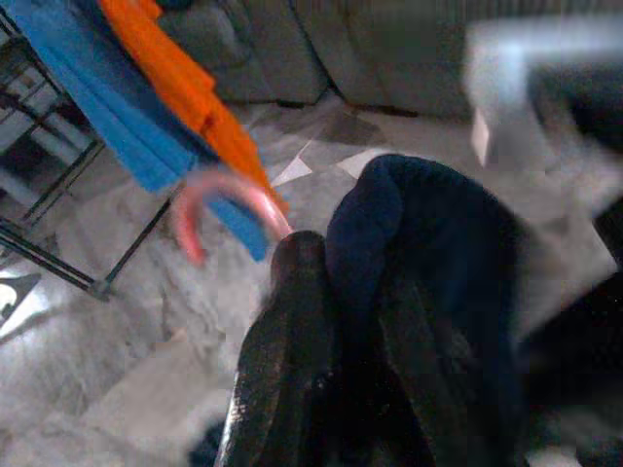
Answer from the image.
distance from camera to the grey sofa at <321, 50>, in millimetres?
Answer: 1039
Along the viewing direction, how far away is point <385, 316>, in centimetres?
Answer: 6.2
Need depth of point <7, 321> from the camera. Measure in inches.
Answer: 51.0
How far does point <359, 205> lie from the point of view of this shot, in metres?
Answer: 0.076
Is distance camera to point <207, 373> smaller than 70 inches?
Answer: yes
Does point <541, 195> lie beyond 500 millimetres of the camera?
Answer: yes
